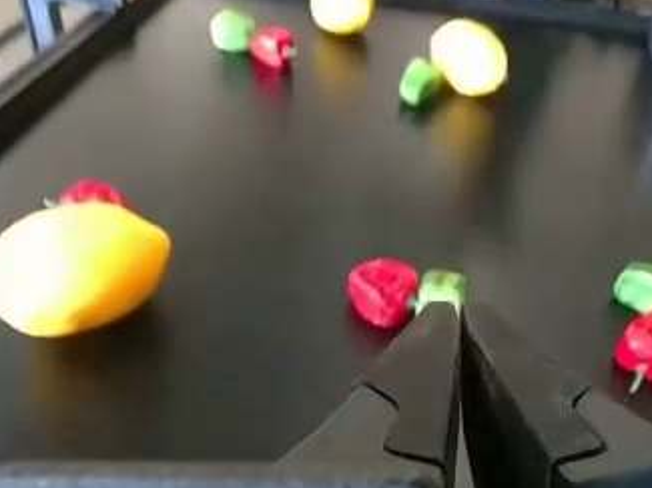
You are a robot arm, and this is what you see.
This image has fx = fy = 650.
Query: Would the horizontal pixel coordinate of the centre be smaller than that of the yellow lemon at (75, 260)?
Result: no
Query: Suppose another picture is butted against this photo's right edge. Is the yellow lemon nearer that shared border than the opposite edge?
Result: no
